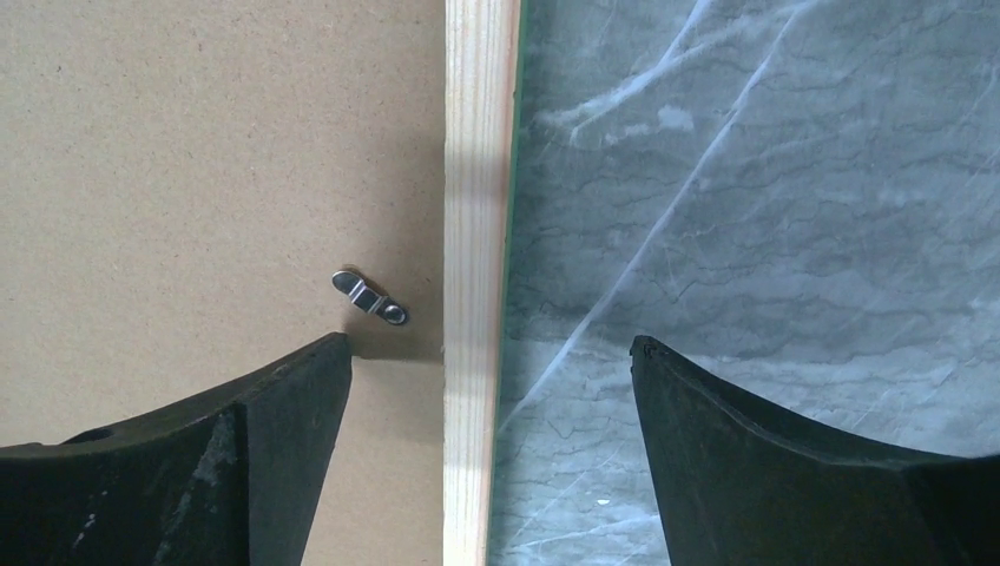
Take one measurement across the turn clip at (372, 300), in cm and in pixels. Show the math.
True size ~ 2.5 cm
Opposite edges: (335, 272), (402, 324)
Apparent size = sqrt((402 - 335)**2 + (324 - 272)**2) = 85 px
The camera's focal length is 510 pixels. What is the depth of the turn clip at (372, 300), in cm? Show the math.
Depth = focal length * true size / apparent size = 510 * 2.5 / 85 = 15.0 cm
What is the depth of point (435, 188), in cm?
13.8
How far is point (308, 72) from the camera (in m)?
0.13
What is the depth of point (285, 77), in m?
0.13
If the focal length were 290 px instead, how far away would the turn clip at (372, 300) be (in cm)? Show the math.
Depth = focal length * true size / apparent size = 290 * 2.5 / 85 = 8.5 cm
